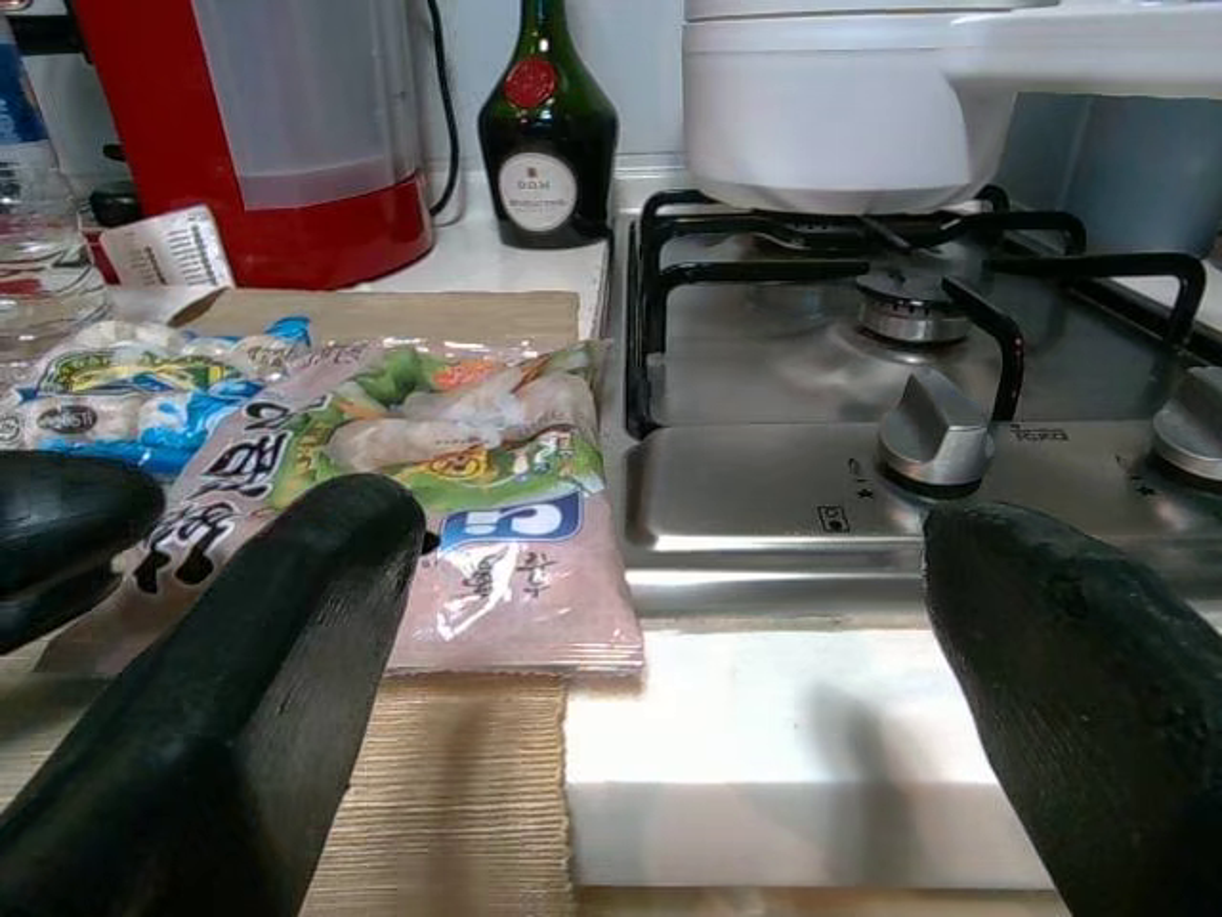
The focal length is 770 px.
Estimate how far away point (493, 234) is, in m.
0.605
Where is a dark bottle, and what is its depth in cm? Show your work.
Pixel: (548, 125)
Edges: (478, 124), (617, 124)
Apparent size = 617 − 478 = 139 px
Actual size ≈ 9.7 cm
Depth = focal length × actual size / apparent size = 770 × 9.7 / 139 = 53.7 cm
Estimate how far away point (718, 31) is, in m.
0.408
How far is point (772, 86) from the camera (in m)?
0.394
